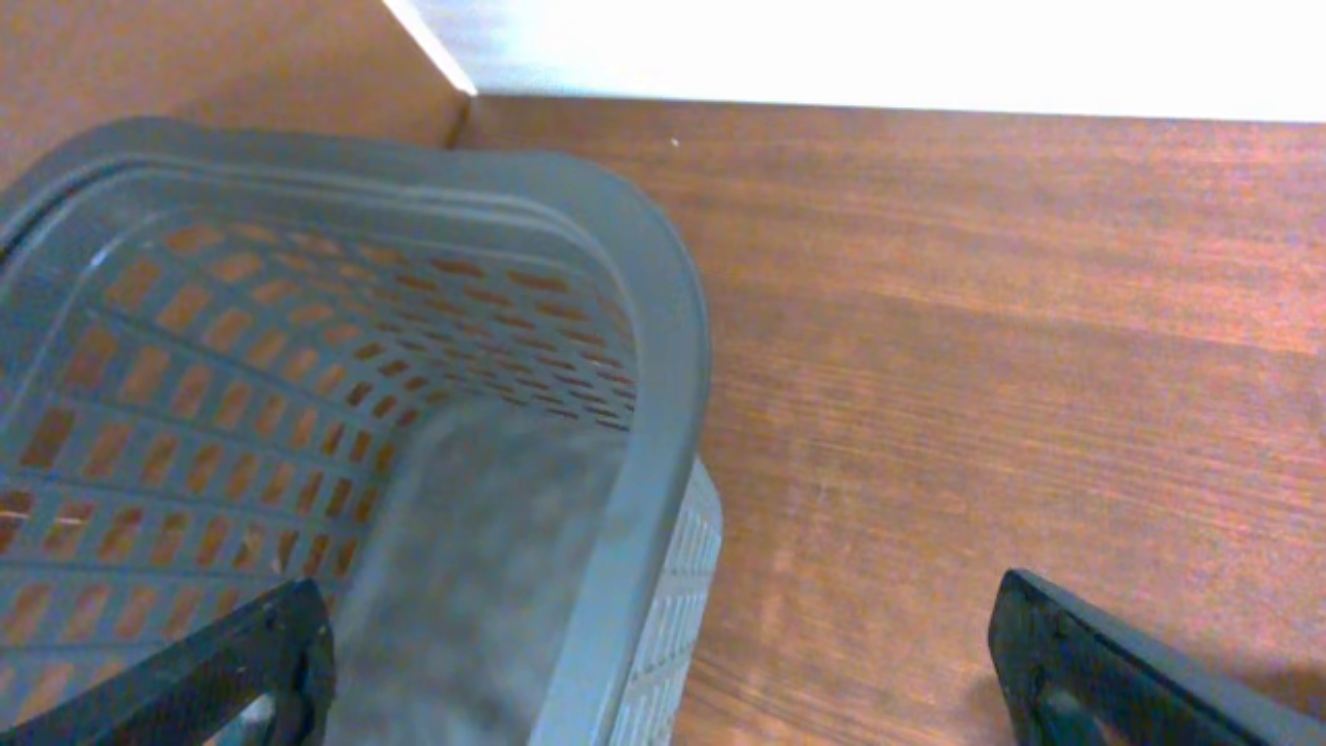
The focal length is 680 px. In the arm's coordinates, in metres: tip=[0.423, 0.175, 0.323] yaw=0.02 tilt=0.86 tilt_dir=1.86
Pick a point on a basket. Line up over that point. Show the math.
Basket: pixel (357, 345)
Spot straight below the gripper: (827, 625)
Offset right in the image ≈ -0.243 m
Offset up in the image ≈ 0.148 m
Image right, in the arm's axes = (cos(yaw), sin(yaw)) = (cos(0.02), sin(0.02)) = (1.000, 0.020)
Image up, in the arm's axes = (-sin(yaw), cos(yaw)) = (-0.020, 1.000)
Move = offset right × image right + offset up × image up = -0.243 × (1.000, 0.020) + 0.148 × (-0.020, 1.000) = (-0.246, 0.143) m
Target = tip + move = (0.423, 0.175) + (-0.246, 0.143) = (0.177, 0.318) m
Distance to move = √((-0.246)² + 0.143²) = 0.285 m
Lined up before moving (within 0.02 m)? 0.285 ≥ 0.02, so no
